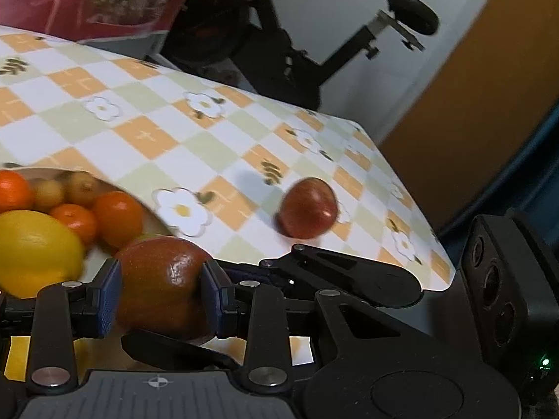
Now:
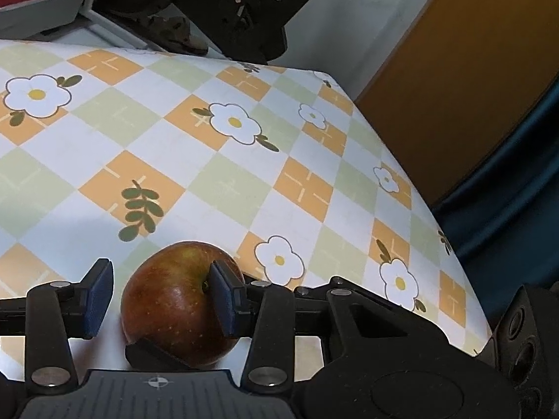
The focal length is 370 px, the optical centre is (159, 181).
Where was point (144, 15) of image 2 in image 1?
[201, 65]
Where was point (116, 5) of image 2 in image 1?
[180, 53]
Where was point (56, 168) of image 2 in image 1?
[226, 144]
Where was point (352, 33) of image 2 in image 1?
[375, 98]
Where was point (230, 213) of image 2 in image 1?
hidden
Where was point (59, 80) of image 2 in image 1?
[212, 99]
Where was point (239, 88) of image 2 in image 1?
[307, 123]
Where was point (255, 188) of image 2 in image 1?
[322, 176]
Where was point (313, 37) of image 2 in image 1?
[342, 98]
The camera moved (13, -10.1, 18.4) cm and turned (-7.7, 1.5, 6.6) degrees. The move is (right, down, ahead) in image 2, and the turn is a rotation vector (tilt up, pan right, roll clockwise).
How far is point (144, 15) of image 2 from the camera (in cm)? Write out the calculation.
In image 1: (201, 65)
Lens distortion: too large to triangulate
Depth by eye ≈ 118.3 cm
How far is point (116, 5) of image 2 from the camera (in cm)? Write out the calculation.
In image 1: (180, 53)
Lens distortion: too large to triangulate
Depth by eye ≈ 119.9 cm
